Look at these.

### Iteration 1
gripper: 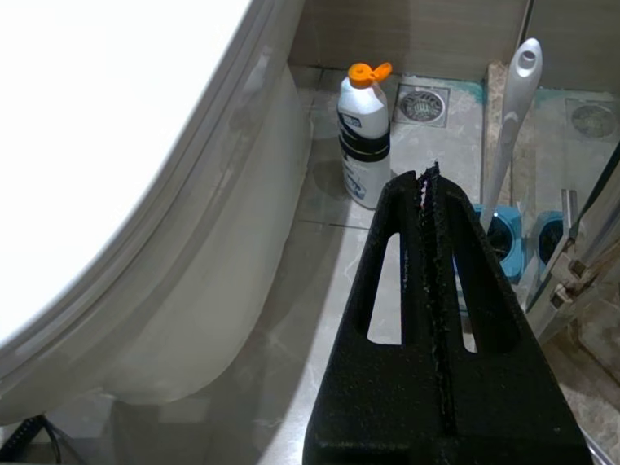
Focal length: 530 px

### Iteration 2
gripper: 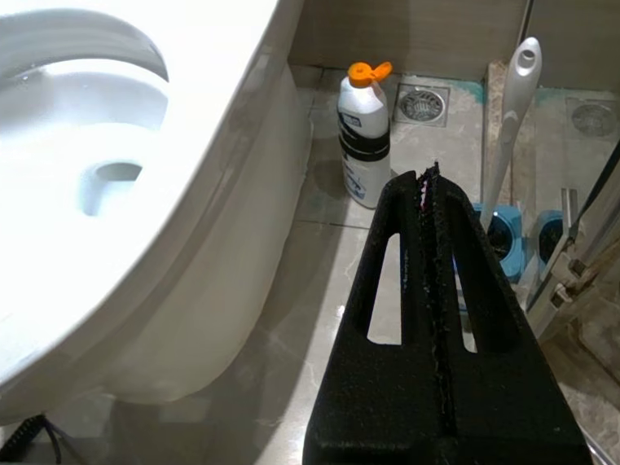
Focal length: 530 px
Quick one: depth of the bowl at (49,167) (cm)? Looks like 61.7 cm.
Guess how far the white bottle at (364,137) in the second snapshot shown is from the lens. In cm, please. I'd say 69.4 cm.
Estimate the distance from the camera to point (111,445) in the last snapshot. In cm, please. That's 70.3 cm.
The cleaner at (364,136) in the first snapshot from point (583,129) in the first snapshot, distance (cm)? Straight line: 32.7 cm.
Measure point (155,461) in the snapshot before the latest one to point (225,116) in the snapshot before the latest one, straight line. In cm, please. I get 47.1 cm.
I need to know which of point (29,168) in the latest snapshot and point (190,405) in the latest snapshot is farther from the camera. That's point (190,405) in the latest snapshot.
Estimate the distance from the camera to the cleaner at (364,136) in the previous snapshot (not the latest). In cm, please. It's 69.4 cm away.
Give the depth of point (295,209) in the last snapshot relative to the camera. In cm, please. Roughly 83.7 cm.
